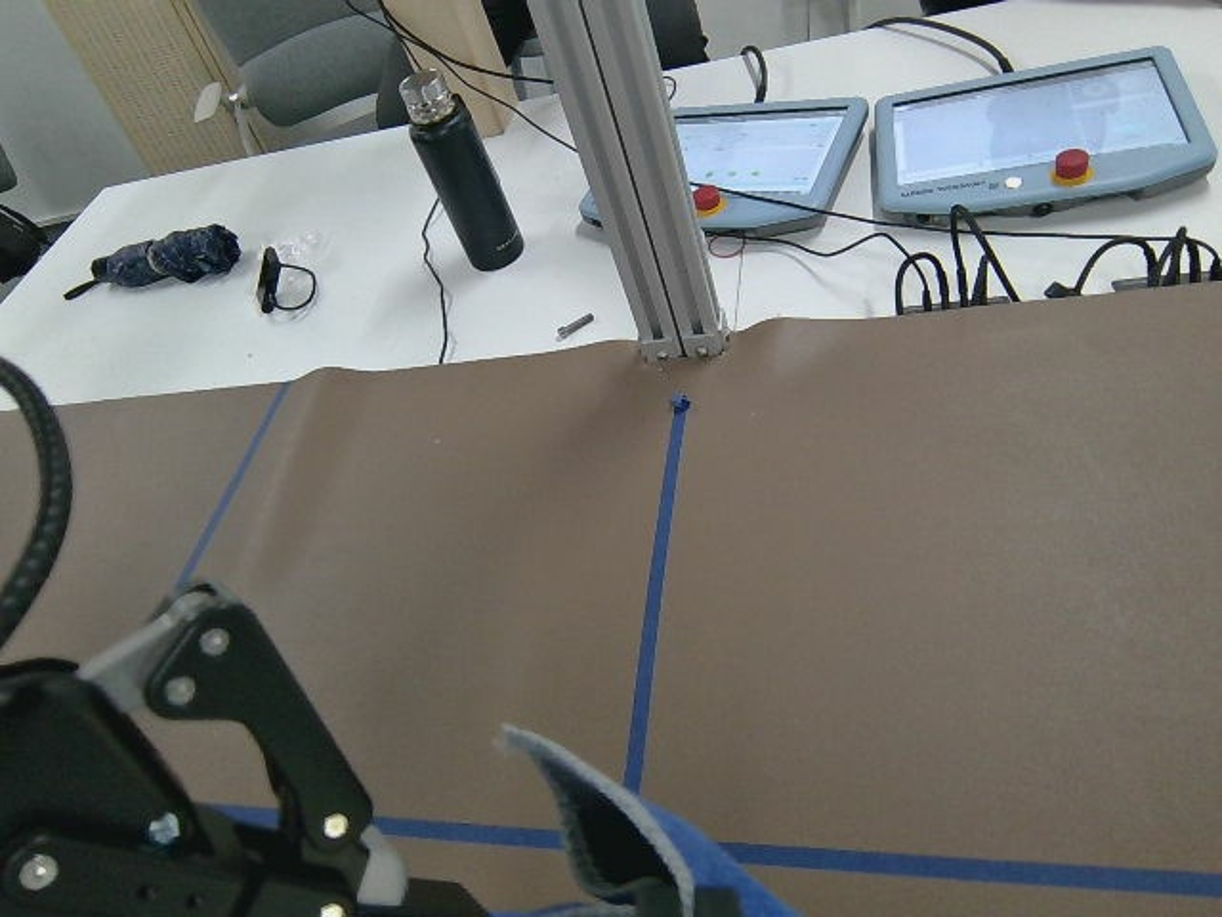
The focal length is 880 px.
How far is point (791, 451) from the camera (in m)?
0.621
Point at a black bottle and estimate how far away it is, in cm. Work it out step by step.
Pixel: (447, 142)
Opposite edges: (416, 73), (505, 265)
Apparent size = sqrt((505 - 416)**2 + (265 - 73)**2) = 212 px
True size ~ 23.1 cm
Distance from the camera = focal length * true size / apparent size = 880 * 23.1 / 212 = 95.9 cm
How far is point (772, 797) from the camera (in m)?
0.473
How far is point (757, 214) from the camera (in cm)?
93.7
